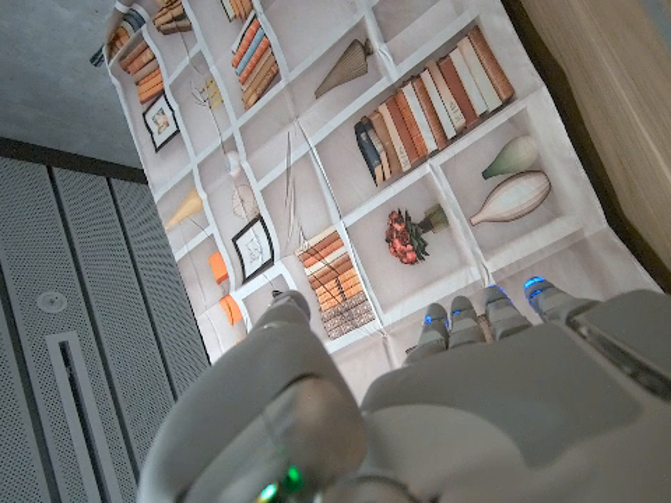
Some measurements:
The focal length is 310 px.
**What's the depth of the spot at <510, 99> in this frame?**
45 centimeters.

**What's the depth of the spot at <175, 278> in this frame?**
160 centimeters.

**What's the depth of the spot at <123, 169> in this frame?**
167 centimeters.

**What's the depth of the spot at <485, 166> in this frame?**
47 centimeters.

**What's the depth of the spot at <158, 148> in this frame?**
86 centimeters.

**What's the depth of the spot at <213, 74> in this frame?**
78 centimeters.

